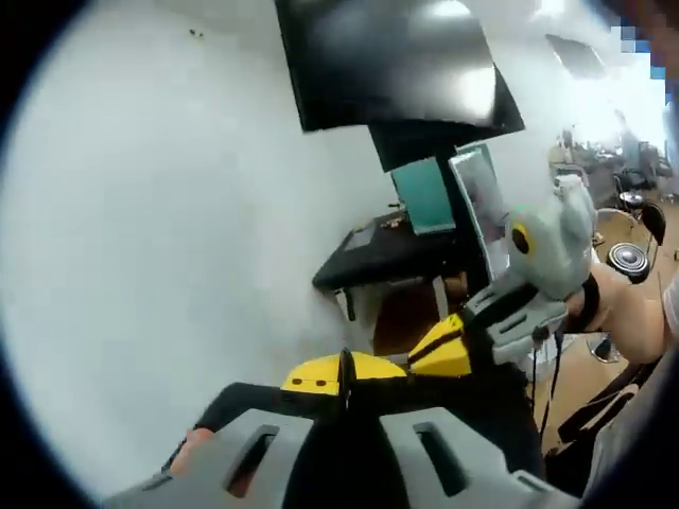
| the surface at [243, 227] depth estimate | 795mm. |
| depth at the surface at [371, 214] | 2118mm. |
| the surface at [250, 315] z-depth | 708mm. |
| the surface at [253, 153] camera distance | 949mm. |
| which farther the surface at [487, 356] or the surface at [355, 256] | The surface at [355, 256]. |
